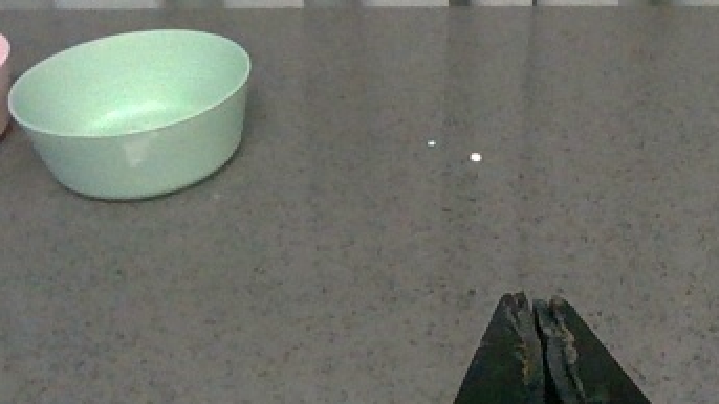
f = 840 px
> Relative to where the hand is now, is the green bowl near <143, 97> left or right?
left
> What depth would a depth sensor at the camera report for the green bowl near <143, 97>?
approximately 47.8 cm
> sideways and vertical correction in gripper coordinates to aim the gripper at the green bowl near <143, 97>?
left 17.6 cm, down 15.5 cm
